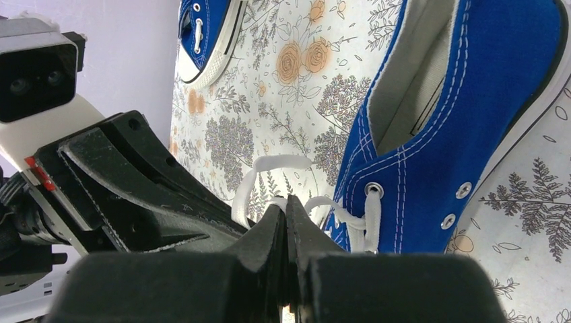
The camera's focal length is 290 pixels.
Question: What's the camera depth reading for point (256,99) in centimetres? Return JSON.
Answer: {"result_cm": 33.8}

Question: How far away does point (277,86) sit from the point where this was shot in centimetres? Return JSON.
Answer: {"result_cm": 30.4}

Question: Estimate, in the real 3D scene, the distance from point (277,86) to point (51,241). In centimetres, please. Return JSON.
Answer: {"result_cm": 23.1}

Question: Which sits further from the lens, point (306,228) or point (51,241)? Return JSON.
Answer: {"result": "point (51,241)"}

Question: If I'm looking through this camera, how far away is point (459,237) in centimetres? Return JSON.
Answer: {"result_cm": 16.8}

